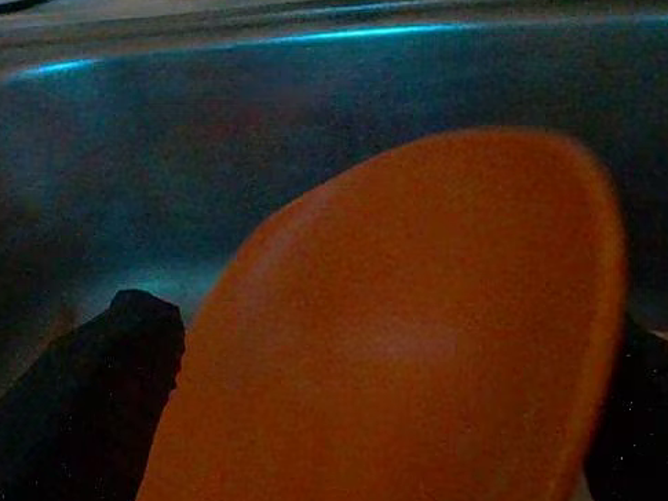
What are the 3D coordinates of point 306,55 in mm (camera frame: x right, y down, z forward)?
(-14, -99, 283)

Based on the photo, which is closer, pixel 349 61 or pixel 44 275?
pixel 349 61

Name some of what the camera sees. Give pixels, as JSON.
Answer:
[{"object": "orange plate", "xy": [393, 391]}]

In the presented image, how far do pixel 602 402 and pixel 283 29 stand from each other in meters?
0.26

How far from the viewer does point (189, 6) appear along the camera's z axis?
0.33m

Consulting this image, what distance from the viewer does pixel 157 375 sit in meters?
0.09

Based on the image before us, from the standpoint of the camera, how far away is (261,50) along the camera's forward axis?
286 mm

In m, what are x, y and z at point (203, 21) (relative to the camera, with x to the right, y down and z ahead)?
(-0.072, -0.126, 0.306)

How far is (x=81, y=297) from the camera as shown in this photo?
0.35 m

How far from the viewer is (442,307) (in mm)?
106

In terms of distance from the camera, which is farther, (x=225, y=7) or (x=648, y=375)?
(x=225, y=7)

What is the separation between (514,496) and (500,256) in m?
0.04

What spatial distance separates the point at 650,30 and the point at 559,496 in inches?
9.52

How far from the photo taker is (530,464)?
71 mm

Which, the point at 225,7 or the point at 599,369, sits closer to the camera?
the point at 599,369

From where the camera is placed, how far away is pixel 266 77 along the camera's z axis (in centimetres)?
29.1

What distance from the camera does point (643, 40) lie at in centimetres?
24.5

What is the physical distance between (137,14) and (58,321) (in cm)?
19.4
